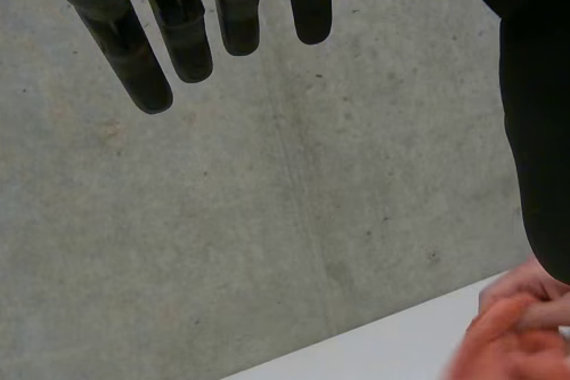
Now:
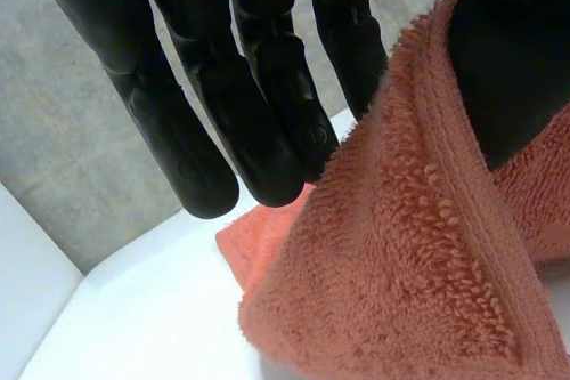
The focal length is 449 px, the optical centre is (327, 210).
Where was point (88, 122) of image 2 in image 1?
[26, 328]
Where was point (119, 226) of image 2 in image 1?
out of view
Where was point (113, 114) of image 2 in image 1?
[54, 325]
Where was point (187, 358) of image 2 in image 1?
out of view
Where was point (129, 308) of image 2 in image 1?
out of view
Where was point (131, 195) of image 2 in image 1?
out of view
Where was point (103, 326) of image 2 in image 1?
out of view
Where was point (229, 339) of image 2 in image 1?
out of view
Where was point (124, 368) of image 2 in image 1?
out of view
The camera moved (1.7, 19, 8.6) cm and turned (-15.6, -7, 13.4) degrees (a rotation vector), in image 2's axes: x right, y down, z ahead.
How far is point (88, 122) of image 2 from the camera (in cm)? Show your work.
In image 1: (26, 328)
Lens distortion: small
Without the rotation = (26, 328) rotated by (15.6, 7, -13.4) degrees = (129, 253)
Parallax in y = 253 - 122 = 131 px
Pixels from centre = 253 - 210 = 43 px
Depth = (focal length * move down - pixels from centre * move ahead) / parallax = (449 * 19 - 43 * 8.6) / 131 = (8531 - 369.8) / 131 = 8161.2 / 131 = 62.3 cm
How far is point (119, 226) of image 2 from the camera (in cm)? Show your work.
In image 1: out of view, so can't triangulate
Estimated depth: about 66.1 cm
